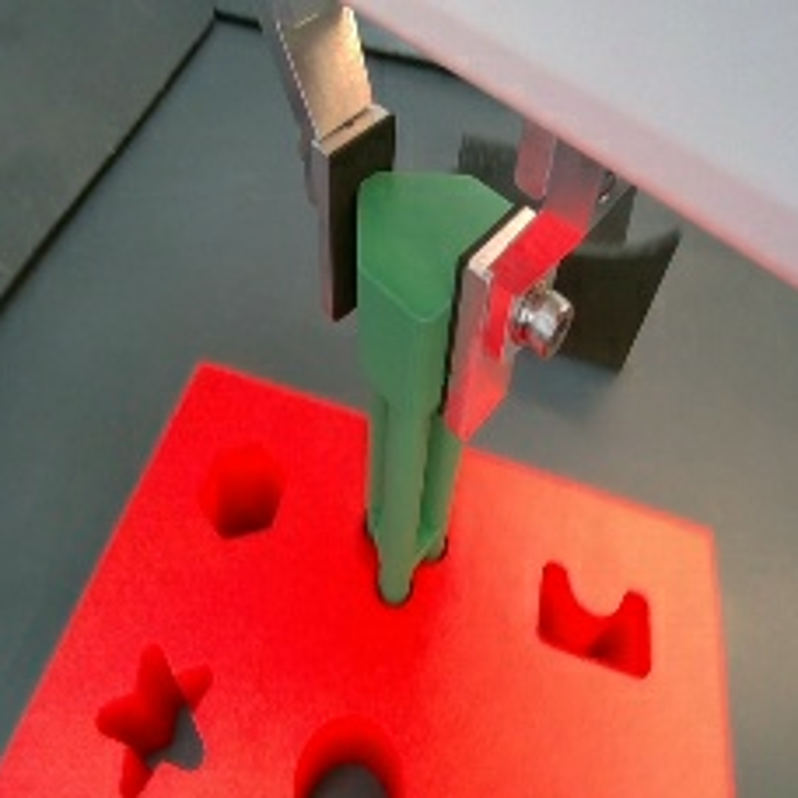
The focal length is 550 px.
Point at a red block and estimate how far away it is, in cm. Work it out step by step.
Location: (509, 715)
Edges: (68, 631), (719, 631)
Size in pixels = 719 - 68 = 651 px
Actual size ≈ 23.7 cm
Depth = focal length · actual size / size in pixels = 550 · 23.7 / 651 = 20.0 cm
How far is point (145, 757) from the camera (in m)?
0.21
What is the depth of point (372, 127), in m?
0.13
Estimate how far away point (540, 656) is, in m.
0.20
